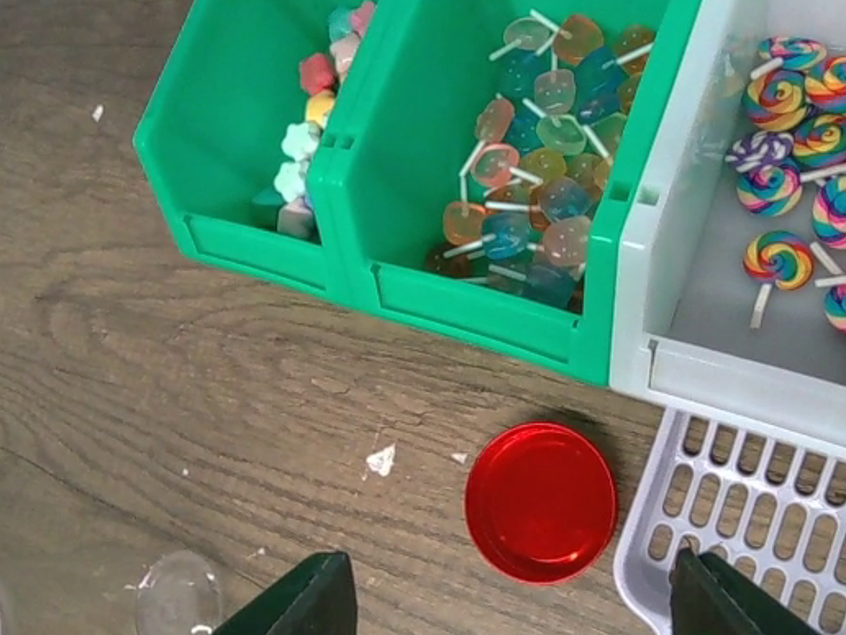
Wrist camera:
1. If the image were mistakenly rotated a full 360 degrees, which side of centre would the white bin @ (686, 350) land on, left or right?
right
2. If this photo were flipped left to right, which half would the part of the white bin @ (686, 350) appear in, left or right?
left
3. Which direction, left or right, do you sweep the small white scrap @ (379, 461) to get it closer to the gripper, as the camera sees it?
right
4. Which edge of the small white scrap @ (379, 461), right or left as the camera sees it, should a person grab to hold it at the end nearest the gripper?
right
